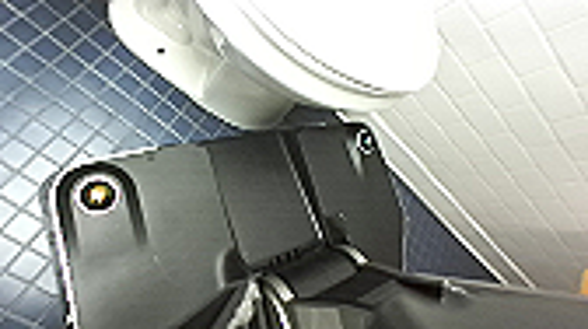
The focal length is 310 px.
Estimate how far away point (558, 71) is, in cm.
65.8
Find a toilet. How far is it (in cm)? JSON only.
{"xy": [257, 54], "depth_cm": 46.3}
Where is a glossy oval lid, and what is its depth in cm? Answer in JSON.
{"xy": [369, 36], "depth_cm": 50.0}
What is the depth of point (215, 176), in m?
0.527
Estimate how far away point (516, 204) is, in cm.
104.7
